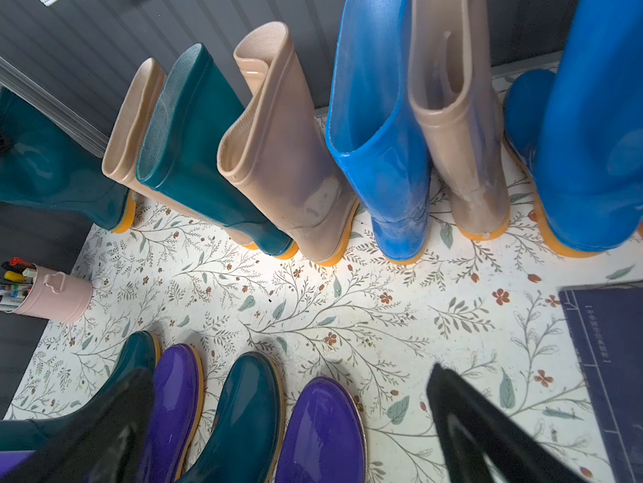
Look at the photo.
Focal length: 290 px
Please indicate whether the bright blue boot at (613, 125) is to the right or left of the gripper jaws in the image. Answer: right
Does the beige boot at (275, 159) sit right of your fingertips? Answer: no
